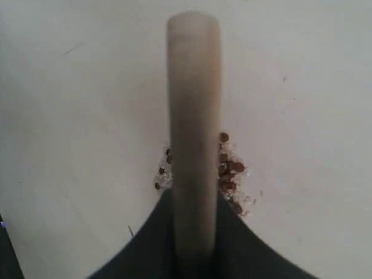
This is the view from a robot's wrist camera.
Q1. What's the range from the camera to pixel (12, 185), in mm?
A1. That's 565 millimetres.

Q2. What's the range from the camera to pixel (306, 97), in mm?
A2. That's 206 millimetres.

Q3. What's the range from the camera to pixel (31, 177), in mm?
A3. That's 507 millimetres.

Q4. What's the range from the camera to pixel (273, 213), in mm?
A4. That's 213 millimetres.

